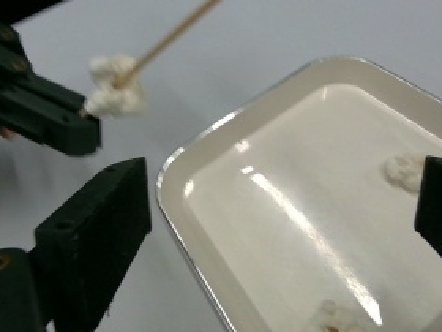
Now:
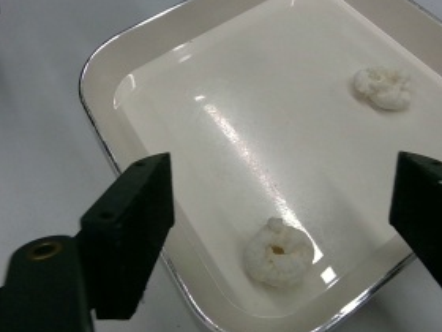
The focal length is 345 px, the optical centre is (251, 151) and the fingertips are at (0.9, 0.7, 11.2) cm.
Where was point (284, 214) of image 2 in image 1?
[335, 296]
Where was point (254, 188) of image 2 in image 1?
[307, 271]
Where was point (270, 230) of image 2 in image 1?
[325, 311]
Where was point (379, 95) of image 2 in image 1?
[409, 180]
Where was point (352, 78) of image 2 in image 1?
[383, 165]
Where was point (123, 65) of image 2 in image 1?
[189, 169]
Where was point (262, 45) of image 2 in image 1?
[302, 138]
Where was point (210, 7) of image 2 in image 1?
[255, 113]
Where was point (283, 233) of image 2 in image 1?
[336, 314]
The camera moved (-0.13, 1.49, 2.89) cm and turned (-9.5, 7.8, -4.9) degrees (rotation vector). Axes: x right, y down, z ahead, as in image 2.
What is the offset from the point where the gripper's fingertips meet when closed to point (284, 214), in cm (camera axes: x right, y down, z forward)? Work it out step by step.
Same point in image 1: (335, 296)
Lens distortion: small
Without the rotation = (335, 296) rotated by (9.5, -7.8, 4.9) degrees = (274, 234)
Shift in y = 234 - 214 = 20 px
Pixels from centre = 234 - 151 = 83 px
Depth = (focal length * move down - pixels from centre * move ahead) / shift = (345 * 1.49 - 83 * 2.89) / 20 = (514.05 - 239.87) / 20 = 274.18 / 20 = 13.7 cm
Right of the camera = (x - centre x) * depth / focal length = (284 - 251) * 13.7 / 345 = 1.3 cm
Down from the camera = (y - centre y) * depth / focal length = (214 - 151) * 13.7 / 345 = 2.5 cm
From the fingertips = (right, down, depth) - fingertips = (1.3, 2.5, 13.7) - (0.9, 0.7, 11.2) = (0.4, 1.8, 2.5) cm
Would the fingertips close on that exact spot? no
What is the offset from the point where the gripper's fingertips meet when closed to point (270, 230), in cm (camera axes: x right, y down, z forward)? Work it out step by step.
Same point in image 1: (325, 311)
Lens distortion: small, but there's too little parallax to triangulate reliably
Depth by eye ≈ 11.9 cm
Right of the camera = (x - centre x) * depth / focal length = (270 - 251) * 11.9 / 345 = 0.7 cm
Down from the camera = (y - centre y) * depth / focal length = (230 - 151) * 11.9 / 345 = 2.7 cm
From the fingertips = (right, down, depth) - fingertips = (0.7, 2.7, 11.9) - (0.9, 0.7, 11.2) = (-0.2, 2.0, 0.7) cm
Would the fingertips close on that exact spot? no
